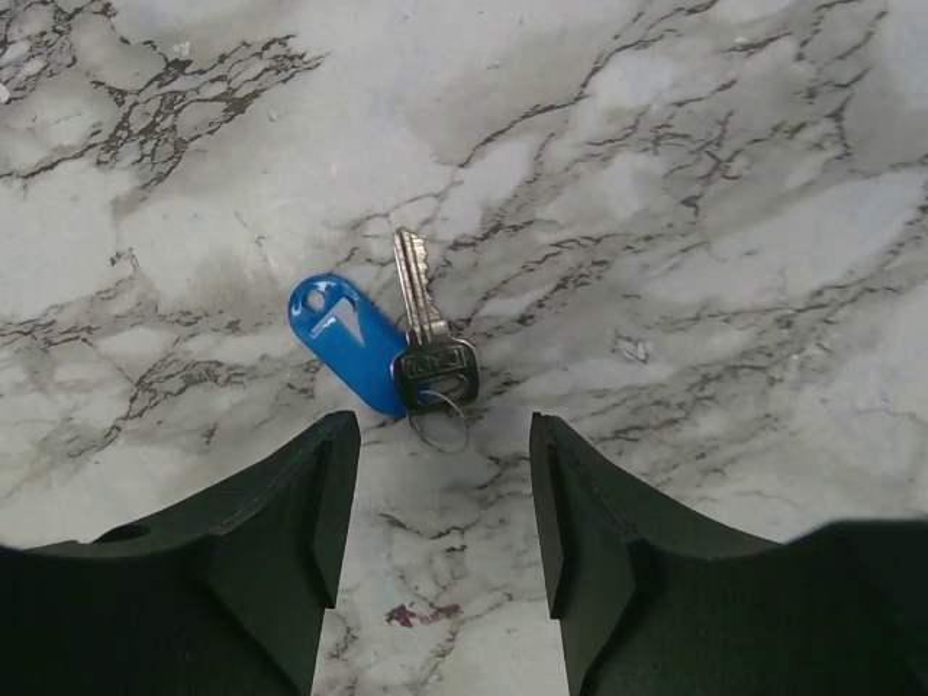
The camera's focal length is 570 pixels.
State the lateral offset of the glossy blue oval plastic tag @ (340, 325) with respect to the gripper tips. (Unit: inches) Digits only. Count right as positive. -1.2
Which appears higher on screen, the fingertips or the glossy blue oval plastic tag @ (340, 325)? the glossy blue oval plastic tag @ (340, 325)
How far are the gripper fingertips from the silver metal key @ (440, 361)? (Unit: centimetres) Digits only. 2.2
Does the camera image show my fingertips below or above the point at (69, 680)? above
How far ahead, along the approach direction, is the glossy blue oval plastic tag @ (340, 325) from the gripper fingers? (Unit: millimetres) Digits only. 28
